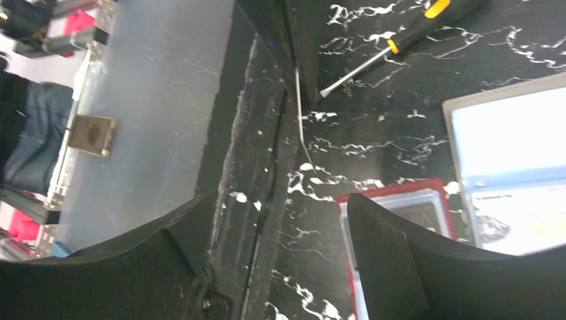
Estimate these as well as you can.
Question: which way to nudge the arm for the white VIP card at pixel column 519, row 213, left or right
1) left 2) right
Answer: 2) right

